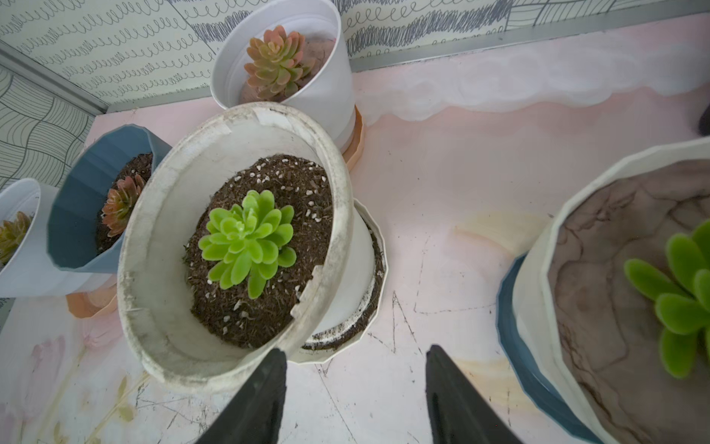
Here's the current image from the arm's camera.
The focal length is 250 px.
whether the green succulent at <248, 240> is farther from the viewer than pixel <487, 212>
no
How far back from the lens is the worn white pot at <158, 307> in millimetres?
171
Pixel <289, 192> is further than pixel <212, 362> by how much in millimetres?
50
